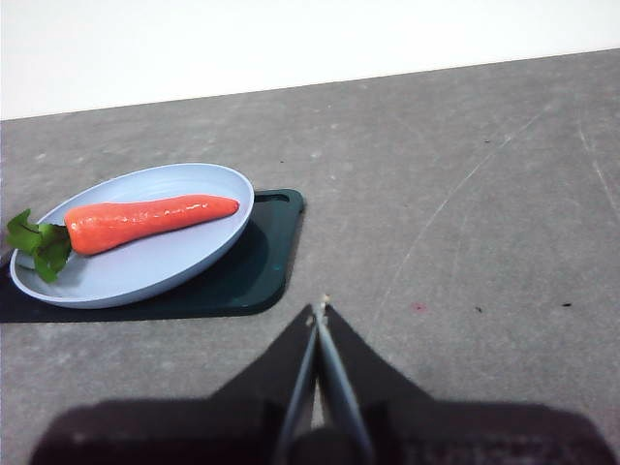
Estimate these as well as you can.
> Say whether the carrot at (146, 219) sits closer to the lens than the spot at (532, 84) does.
yes
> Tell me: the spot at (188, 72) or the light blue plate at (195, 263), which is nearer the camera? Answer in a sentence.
The light blue plate at (195, 263) is nearer.
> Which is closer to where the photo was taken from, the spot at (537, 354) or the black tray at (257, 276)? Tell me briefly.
Closer: the spot at (537, 354)
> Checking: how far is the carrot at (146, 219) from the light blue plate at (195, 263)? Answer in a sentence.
My estimate is 90 mm.
